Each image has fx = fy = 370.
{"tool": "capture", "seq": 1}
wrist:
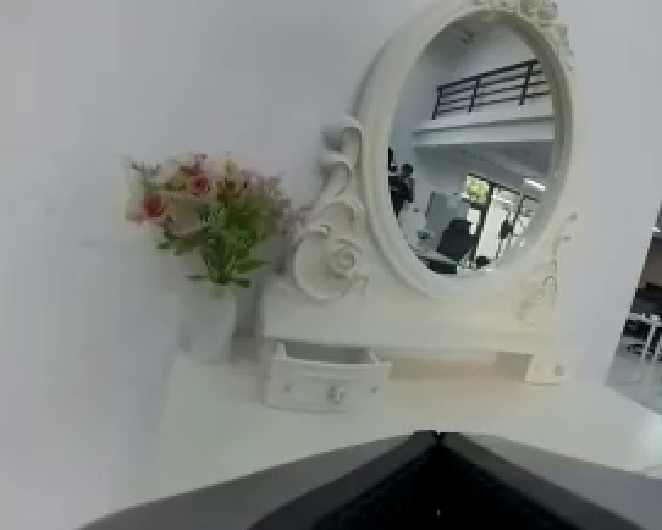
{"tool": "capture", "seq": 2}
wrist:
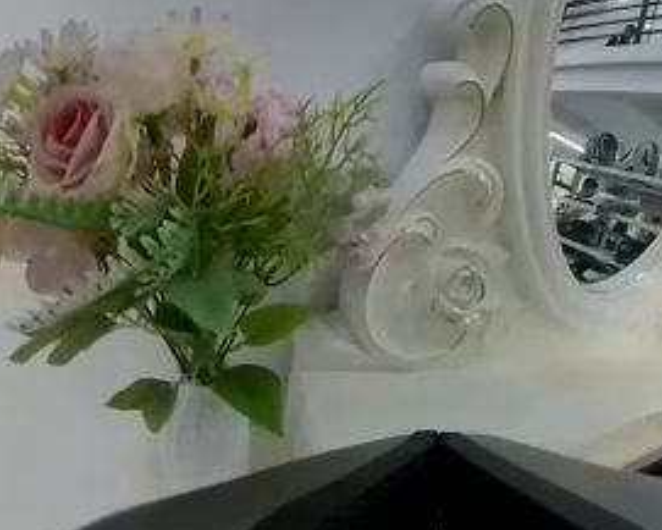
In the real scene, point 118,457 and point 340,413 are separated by 19.3 centimeters, point to point.
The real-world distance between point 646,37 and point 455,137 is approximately 435.8 centimeters.
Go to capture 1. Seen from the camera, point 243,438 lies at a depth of 42.3 centimeters.
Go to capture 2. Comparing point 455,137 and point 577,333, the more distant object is point 577,333.
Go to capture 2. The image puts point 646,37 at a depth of 250.0 centimeters.
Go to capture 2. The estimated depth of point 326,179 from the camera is 18.0 centimeters.
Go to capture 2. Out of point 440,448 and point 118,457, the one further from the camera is point 118,457.
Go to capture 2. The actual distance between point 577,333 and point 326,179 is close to 38.7 centimeters.
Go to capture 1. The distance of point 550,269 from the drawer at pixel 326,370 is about 62.9 centimeters.
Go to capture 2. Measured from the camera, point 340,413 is 27.2 centimeters away.
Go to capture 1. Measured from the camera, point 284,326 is 55.8 centimeters away.
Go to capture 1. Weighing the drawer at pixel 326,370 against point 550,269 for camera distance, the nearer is the drawer at pixel 326,370.
